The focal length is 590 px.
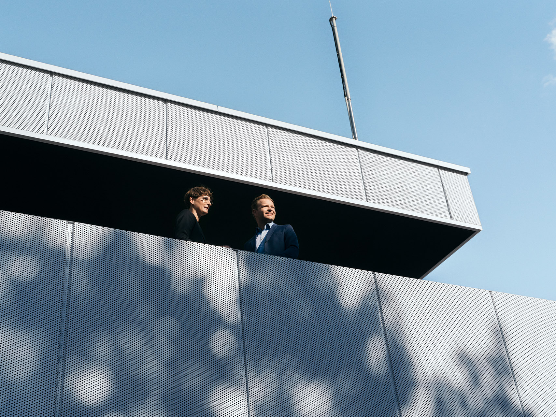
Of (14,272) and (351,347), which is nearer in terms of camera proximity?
(14,272)

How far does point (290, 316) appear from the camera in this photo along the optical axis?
5.08 metres

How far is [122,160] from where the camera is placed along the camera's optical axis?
25.2ft

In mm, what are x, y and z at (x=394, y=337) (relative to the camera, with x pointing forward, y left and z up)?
(5471, -1073, -1189)

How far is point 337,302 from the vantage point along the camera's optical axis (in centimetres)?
536

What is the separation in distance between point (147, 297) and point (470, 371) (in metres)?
3.17

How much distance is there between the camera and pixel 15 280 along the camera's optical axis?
4.14 metres

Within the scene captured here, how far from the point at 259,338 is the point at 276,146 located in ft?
14.8

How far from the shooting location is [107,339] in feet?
13.9

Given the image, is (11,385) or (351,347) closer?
(11,385)

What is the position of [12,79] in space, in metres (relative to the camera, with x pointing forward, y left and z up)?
(7.54, 3.39, 1.65)

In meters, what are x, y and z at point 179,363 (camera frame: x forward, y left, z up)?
(4.38, 0.72, -1.14)

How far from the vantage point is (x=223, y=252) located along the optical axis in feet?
16.8

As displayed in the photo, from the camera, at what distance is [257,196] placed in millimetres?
8613

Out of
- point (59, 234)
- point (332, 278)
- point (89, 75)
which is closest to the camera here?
point (59, 234)

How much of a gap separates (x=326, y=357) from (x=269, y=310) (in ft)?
2.05

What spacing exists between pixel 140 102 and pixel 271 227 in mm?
3352

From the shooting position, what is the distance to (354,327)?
17.4 feet

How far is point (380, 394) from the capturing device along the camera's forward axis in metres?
5.10

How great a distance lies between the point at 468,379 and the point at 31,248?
4055 mm

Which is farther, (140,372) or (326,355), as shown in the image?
(326,355)

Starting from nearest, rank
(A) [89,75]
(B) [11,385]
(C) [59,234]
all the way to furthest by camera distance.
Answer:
(B) [11,385], (C) [59,234], (A) [89,75]

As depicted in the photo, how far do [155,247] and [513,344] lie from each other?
3.78 m
